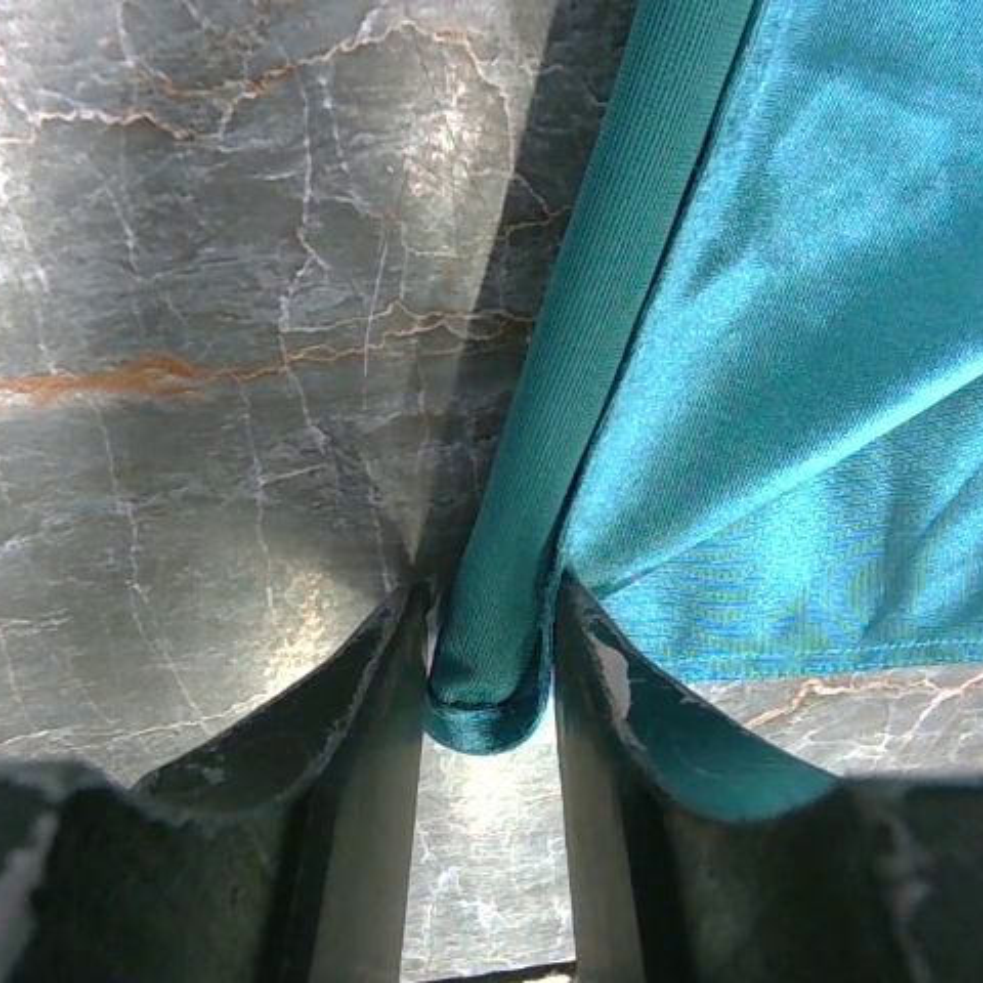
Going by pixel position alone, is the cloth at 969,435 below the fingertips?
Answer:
No.
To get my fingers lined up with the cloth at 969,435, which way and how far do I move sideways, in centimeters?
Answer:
I'd say 9.1 centimeters to the right.
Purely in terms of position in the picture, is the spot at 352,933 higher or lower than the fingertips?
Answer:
The spot at 352,933 is lower in the picture.
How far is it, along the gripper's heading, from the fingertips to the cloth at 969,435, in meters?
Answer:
0.033 meters forward.
